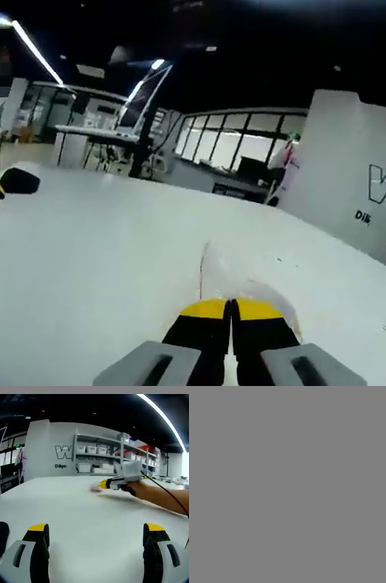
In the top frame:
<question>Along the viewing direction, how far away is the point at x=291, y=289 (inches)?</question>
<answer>8.5 in</answer>
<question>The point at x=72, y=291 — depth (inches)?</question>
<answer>4.9 in</answer>
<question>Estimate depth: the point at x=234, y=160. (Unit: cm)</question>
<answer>453.1 cm</answer>
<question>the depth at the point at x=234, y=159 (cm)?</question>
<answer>453.6 cm</answer>
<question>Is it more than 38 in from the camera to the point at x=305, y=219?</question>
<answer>yes</answer>
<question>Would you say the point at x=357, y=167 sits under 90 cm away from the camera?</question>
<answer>no</answer>
